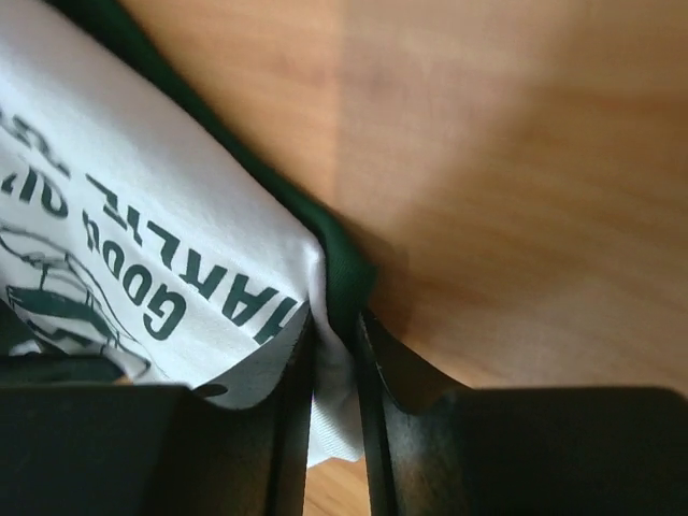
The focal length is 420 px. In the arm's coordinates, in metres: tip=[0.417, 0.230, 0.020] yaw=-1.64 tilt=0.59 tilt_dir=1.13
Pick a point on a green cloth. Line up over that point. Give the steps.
Green cloth: pixel (103, 18)
Spot straight below the gripper: (338, 310)
Gap right in the image ~ -0.082 m
Gap up in the image ~ 0.089 m
Image right, in the arm's axes = (cos(yaw), sin(yaw)) = (cos(-1.64), sin(-1.64)) = (-0.069, -0.998)
Image up, in the arm's axes = (-sin(yaw), cos(yaw)) = (0.998, -0.069)
Move = gap right * image right + gap up * image up = -0.082 * (-0.069, -0.998) + 0.089 * (0.998, -0.069) = (0.094, 0.076) m
New position = tip + move = (0.417, 0.230) + (0.094, 0.076) = (0.511, 0.306) m
Distance to move = sqrt(0.094**2 + 0.076**2) = 0.121 m
Lined up before moving (within 0.02 m)? 0.121 >= 0.02, so no
